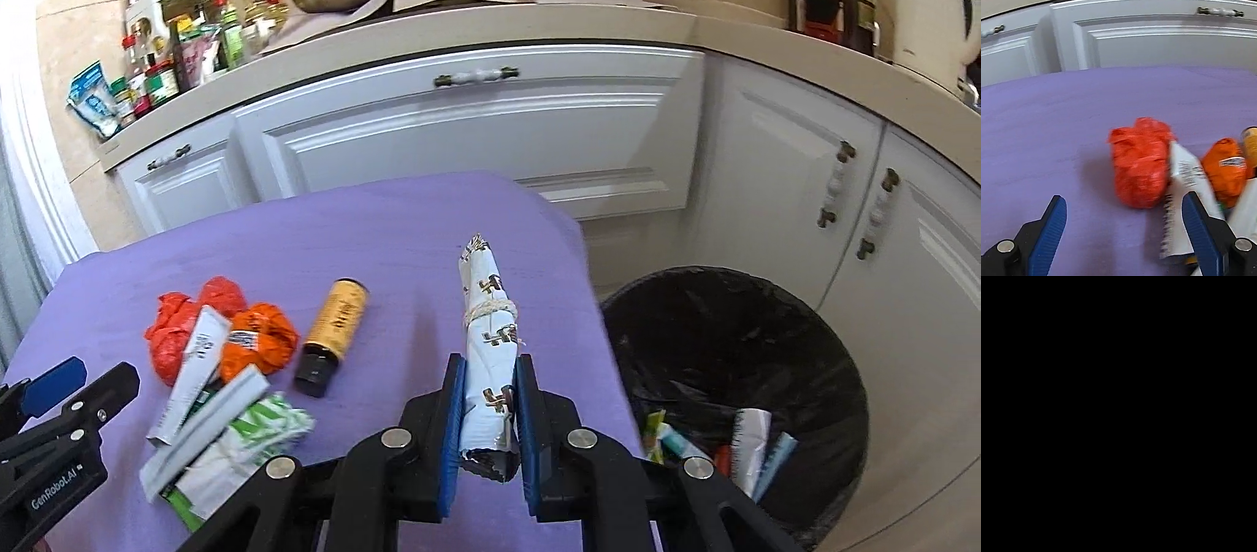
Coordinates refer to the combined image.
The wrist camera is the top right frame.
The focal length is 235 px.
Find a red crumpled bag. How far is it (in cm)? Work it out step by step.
Position in the image: (1140, 167)
Opposite edges: (1113, 167), (1168, 160)
Size in pixels = sqrt((1168 - 1113)**2 + (167 - 160)**2) = 55 px
Physical size ~ 4.1 cm
Depth = focal length * physical size / size in pixels = 235 * 4.1 / 55 = 17.5 cm
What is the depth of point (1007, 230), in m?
0.16
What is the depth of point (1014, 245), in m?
0.07
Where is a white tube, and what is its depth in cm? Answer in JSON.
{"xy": [1187, 178], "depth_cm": 15.8}
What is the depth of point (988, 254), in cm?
6.6
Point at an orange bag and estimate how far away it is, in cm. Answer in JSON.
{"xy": [1226, 171], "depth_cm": 15.9}
